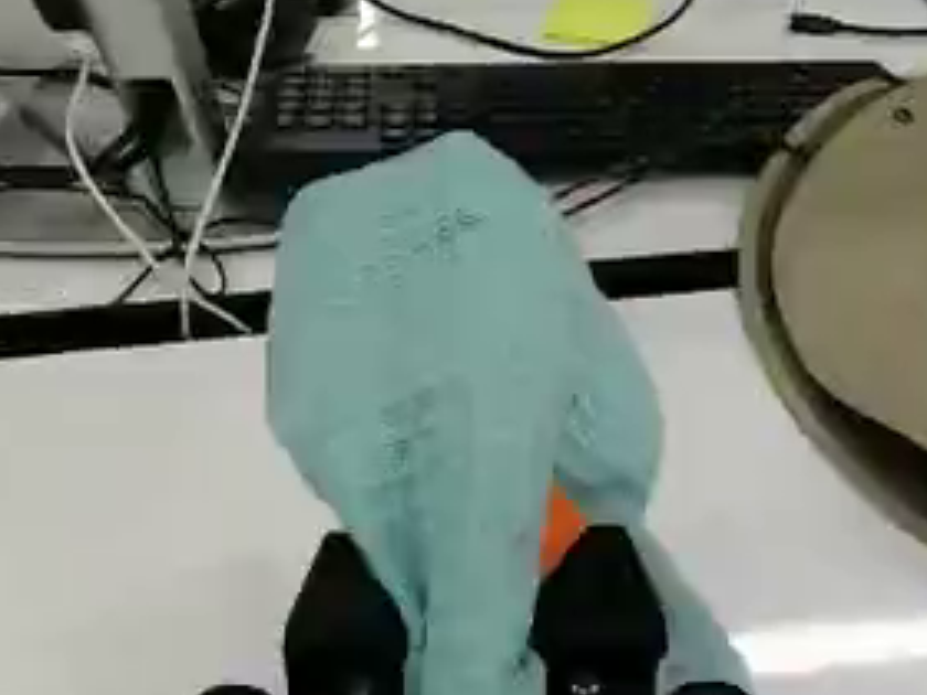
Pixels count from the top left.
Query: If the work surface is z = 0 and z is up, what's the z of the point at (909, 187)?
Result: Its height is 2.9 centimeters.
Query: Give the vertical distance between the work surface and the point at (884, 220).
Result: It's 2.3 centimeters up.
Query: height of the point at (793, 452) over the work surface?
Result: Its height is 0.0 centimeters.
